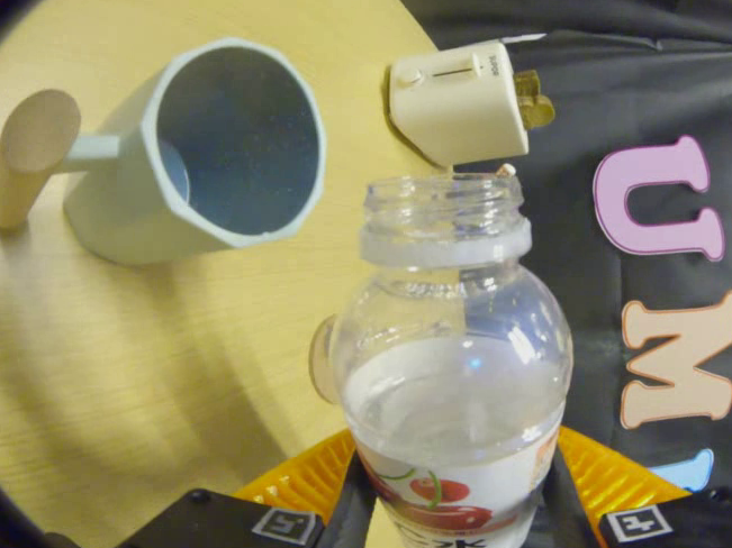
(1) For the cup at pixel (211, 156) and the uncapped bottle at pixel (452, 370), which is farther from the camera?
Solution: cup
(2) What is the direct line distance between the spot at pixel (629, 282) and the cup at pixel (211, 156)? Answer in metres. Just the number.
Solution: 0.788
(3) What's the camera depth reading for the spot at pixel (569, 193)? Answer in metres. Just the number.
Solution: 0.708
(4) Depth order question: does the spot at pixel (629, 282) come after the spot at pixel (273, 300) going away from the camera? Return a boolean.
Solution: true
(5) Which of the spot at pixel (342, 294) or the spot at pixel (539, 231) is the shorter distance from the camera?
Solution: spot at pixel (342, 294)
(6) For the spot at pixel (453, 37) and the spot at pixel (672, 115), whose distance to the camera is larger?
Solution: spot at pixel (453, 37)
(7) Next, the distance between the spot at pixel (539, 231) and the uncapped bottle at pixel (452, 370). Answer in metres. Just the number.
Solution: 0.762
